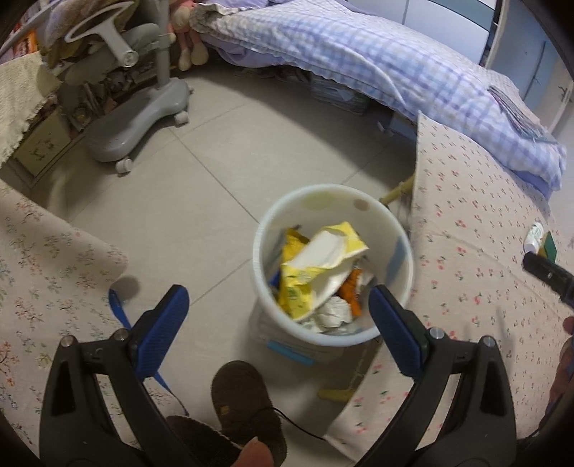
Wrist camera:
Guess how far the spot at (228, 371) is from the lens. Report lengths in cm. Around 36.6 cm.
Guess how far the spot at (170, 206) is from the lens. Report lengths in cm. Around 61.2 cm.
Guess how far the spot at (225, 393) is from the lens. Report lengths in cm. Around 32.6 cm.
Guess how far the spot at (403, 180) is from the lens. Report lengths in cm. Around 67.8 cm.
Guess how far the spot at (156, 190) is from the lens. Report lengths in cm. Around 64.0 cm.
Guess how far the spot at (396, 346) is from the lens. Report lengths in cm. Around 7.2 cm.
